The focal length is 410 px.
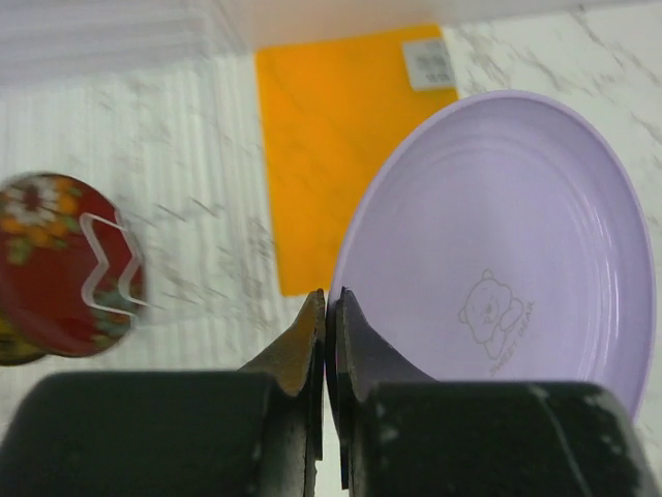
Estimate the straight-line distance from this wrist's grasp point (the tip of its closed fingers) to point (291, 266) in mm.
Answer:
286

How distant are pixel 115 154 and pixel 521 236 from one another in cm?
44.3

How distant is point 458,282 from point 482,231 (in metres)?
0.03

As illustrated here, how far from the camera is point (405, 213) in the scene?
165mm

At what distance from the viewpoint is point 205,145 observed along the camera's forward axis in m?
0.47

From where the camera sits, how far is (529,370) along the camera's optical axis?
204mm

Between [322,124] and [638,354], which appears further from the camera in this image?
[322,124]

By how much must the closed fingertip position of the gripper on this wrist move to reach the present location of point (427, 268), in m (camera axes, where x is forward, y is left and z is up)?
(0.026, -0.041, 0.010)

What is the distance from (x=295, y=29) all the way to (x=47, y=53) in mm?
279

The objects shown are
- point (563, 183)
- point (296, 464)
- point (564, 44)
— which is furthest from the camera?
point (564, 44)

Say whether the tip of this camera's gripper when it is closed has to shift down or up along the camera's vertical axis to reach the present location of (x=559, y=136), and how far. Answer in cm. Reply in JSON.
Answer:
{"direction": "up", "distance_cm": 7.1}

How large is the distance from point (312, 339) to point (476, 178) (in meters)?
0.12

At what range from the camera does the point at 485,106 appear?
0.547 feet

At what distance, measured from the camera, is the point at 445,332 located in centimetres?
18.5

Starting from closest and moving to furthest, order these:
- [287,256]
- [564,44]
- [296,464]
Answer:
1. [296,464]
2. [287,256]
3. [564,44]

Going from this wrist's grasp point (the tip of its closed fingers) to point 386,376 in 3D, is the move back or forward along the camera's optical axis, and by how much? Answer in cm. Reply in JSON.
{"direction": "back", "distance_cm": 11.6}

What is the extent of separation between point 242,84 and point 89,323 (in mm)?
317

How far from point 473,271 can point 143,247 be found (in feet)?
1.20

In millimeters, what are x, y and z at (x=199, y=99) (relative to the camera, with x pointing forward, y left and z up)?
(482, 165, 179)

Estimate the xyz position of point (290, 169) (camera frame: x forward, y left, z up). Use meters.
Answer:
(0.461, 0.053, 0.092)

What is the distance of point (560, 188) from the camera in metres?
0.20

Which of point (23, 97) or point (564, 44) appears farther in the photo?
point (564, 44)

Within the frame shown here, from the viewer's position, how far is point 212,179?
456 mm

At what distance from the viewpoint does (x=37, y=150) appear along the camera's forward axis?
17.89 inches

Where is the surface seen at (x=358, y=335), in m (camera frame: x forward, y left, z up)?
(0.098, -0.005, -0.021)

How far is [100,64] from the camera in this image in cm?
47.3

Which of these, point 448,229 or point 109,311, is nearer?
point 448,229
